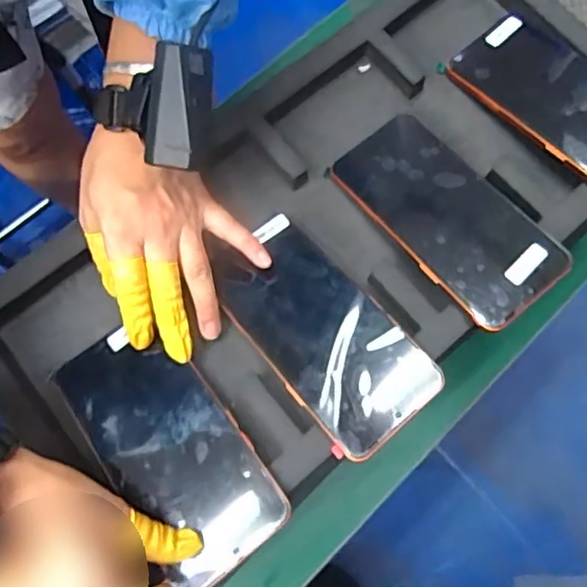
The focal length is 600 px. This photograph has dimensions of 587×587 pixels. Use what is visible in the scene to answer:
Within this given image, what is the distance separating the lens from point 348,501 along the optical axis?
1.804 feet

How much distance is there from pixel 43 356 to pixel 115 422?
0.249 feet

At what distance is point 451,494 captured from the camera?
3.282 feet

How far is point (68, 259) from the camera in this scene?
1.375ft

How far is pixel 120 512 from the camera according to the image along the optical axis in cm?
32.0

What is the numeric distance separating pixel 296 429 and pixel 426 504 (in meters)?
0.700

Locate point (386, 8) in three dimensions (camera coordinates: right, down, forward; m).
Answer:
(0.070, -0.215, 0.434)

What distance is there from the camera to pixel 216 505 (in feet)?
1.162

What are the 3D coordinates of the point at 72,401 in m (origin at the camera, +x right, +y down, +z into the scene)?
(-0.137, 0.066, 0.385)

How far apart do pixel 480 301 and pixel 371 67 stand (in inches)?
7.91

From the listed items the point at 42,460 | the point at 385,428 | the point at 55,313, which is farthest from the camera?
the point at 55,313

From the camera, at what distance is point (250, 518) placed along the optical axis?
1.157ft

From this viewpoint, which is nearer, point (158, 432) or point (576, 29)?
point (158, 432)

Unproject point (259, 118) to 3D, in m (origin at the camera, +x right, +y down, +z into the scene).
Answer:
(-0.024, -0.124, 0.418)

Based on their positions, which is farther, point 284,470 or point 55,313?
point 55,313

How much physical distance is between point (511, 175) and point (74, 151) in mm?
676

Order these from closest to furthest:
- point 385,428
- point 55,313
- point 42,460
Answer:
1. point 42,460
2. point 385,428
3. point 55,313

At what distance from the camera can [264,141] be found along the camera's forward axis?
41.5cm

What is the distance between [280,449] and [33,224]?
95.5 centimetres

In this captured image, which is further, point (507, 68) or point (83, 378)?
point (507, 68)

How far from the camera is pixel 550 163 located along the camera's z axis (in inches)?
16.55

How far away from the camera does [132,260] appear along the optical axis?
0.361m

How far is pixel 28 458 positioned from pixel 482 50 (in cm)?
40.6
